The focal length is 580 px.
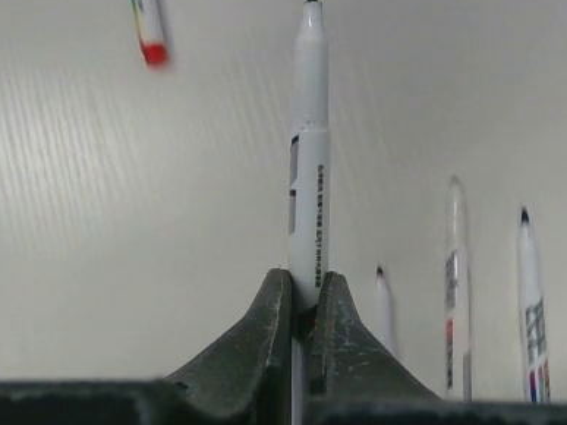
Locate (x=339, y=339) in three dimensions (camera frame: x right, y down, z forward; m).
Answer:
(0.009, 0.021, 0.096)

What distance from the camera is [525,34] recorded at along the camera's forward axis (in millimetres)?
260

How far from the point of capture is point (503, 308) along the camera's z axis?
0.818 ft

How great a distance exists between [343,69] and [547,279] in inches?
5.23

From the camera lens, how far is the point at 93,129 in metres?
0.259

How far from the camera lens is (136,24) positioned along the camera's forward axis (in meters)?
0.259

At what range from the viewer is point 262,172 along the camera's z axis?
0.840 feet

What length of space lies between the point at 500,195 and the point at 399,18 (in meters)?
0.094

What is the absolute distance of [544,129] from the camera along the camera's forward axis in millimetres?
256

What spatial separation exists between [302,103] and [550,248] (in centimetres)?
17.0

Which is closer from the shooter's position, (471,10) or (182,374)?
(182,374)

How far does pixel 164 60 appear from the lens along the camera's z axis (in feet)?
0.855

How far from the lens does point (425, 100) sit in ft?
0.846

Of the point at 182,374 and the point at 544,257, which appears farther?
the point at 544,257

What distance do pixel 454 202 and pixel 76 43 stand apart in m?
0.183

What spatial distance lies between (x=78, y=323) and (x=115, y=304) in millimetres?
17

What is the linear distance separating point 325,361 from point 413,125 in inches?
7.42

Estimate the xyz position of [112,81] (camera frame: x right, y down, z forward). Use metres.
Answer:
(-0.075, -0.058, 0.261)

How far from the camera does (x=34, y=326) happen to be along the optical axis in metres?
0.252

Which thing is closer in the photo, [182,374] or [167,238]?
[182,374]

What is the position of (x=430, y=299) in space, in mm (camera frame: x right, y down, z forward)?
(65, 39, 250)
